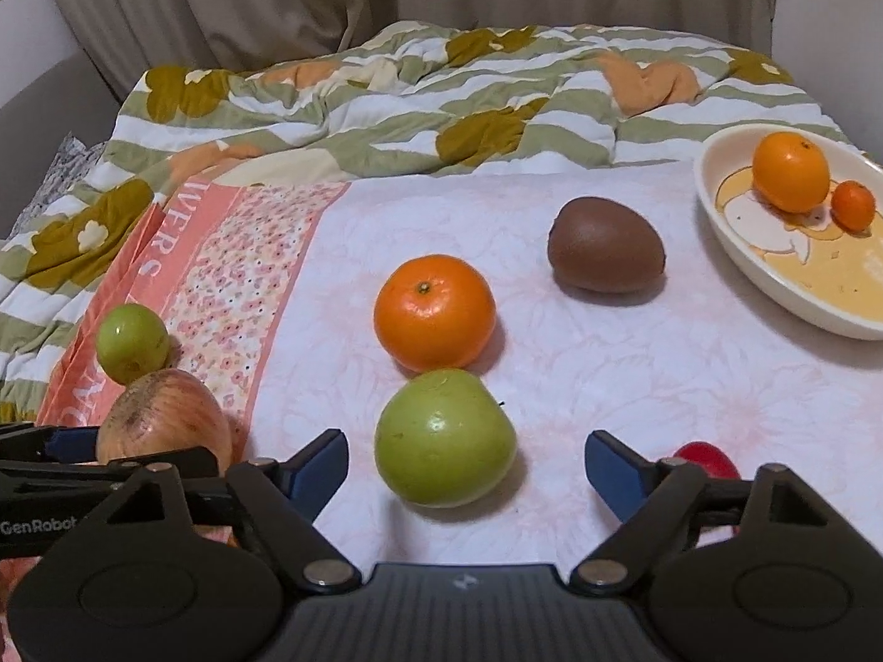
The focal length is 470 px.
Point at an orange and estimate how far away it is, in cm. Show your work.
Position in the image: (434, 310)
Edge pixels: (374, 320), (495, 305)
Size in the image = sqrt((495 - 374)**2 + (320 - 305)**2) = 122 px
True size ~ 5.7 cm
Depth = focal length * true size / size in the image = 470 * 5.7 / 122 = 22.0 cm
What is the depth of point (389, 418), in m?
0.174
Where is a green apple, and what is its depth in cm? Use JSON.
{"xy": [445, 443], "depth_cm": 16.2}
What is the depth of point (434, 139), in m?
0.707
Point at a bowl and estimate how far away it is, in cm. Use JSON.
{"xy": [790, 253], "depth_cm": 23.7}
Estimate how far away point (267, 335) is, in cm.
26.7
